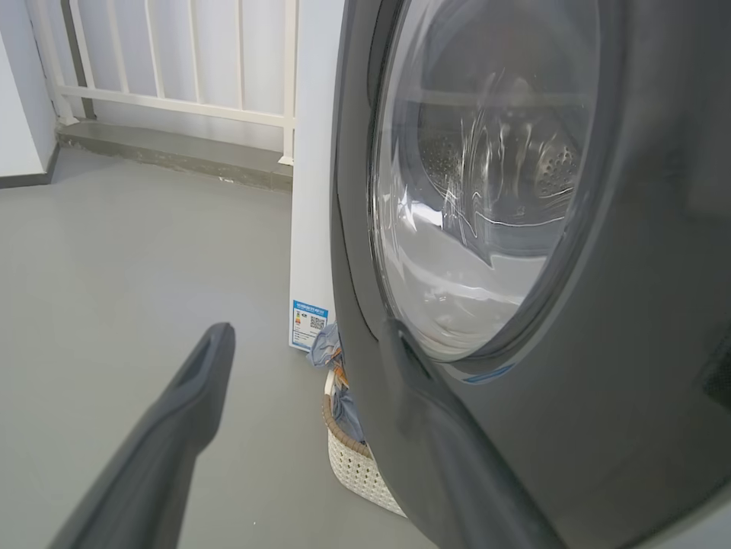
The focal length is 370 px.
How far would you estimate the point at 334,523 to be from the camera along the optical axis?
485 millimetres

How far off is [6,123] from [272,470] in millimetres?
1397

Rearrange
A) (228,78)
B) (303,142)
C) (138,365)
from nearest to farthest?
(303,142) < (138,365) < (228,78)

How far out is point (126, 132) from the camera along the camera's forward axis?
1.51 meters

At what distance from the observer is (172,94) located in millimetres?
1349

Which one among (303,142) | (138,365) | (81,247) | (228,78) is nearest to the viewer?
(303,142)

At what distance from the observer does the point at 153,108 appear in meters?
1.49

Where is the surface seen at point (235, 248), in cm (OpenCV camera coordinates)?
(-35.3, -6.9, 99.2)

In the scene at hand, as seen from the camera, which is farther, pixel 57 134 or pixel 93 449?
pixel 57 134

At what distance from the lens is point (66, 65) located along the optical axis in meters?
1.43

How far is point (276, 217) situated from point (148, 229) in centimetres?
37.7

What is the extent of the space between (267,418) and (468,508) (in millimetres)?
588

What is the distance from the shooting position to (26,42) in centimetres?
119.0

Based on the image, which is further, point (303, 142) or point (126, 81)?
point (126, 81)

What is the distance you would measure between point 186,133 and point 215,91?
1.000 feet

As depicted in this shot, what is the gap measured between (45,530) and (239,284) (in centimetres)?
54.6

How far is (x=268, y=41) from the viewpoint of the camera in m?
1.17

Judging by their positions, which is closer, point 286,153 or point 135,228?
point 135,228

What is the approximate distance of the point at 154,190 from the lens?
4.061 feet

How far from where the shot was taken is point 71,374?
1.939 feet

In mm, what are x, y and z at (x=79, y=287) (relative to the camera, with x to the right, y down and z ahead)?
(-643, 32, 774)

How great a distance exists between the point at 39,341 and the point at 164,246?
385 mm

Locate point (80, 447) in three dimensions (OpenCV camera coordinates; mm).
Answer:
(-408, 251, 494)
